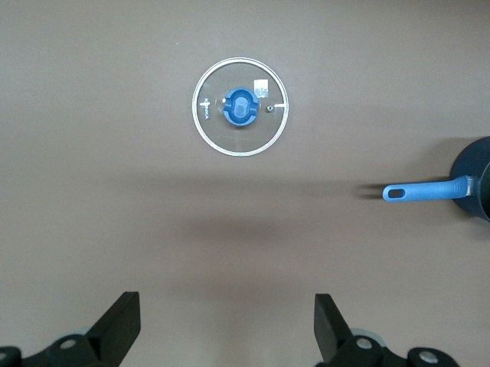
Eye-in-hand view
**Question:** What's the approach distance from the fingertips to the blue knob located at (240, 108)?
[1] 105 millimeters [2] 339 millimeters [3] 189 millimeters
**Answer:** 2

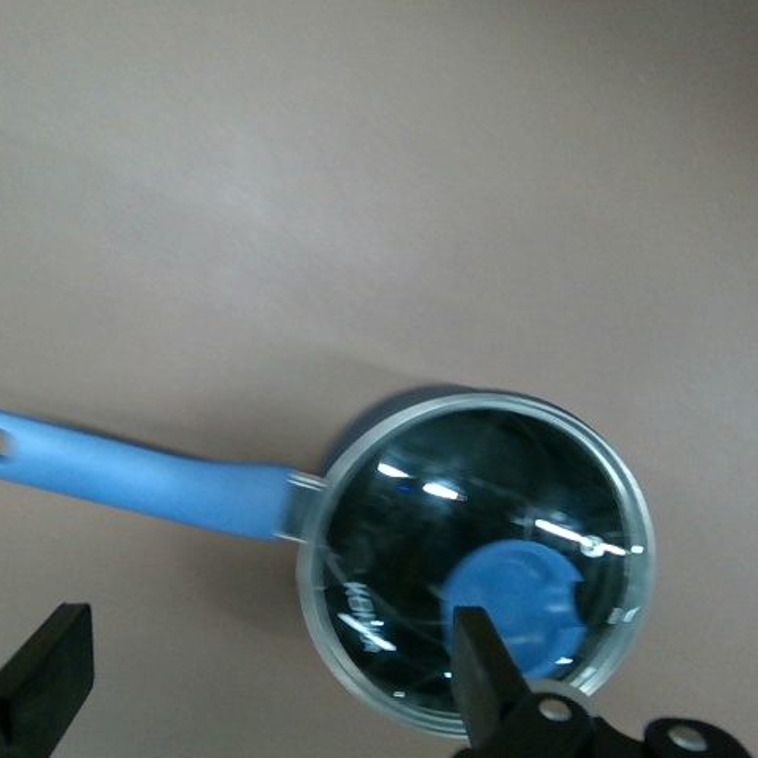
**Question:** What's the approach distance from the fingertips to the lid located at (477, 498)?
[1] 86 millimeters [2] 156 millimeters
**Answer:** 2

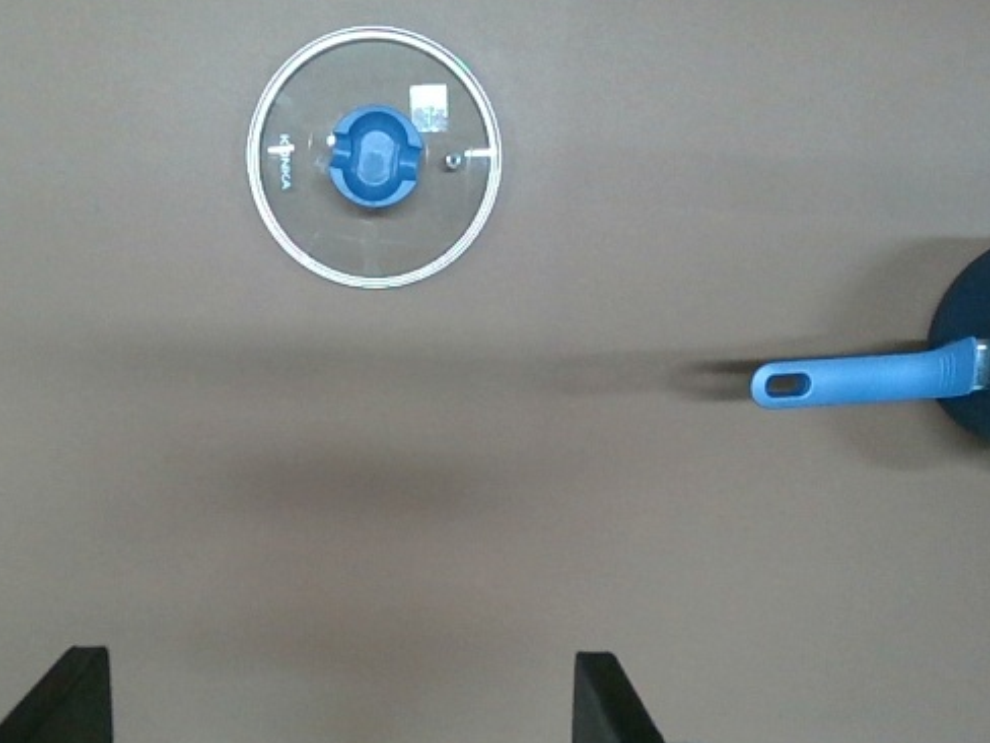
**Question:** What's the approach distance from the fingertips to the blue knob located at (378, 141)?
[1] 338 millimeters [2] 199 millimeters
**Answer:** 1

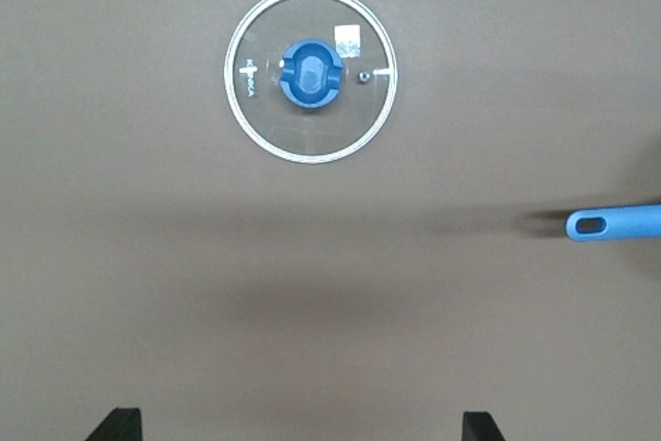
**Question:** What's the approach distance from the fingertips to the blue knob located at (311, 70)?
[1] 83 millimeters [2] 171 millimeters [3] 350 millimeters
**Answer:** 3

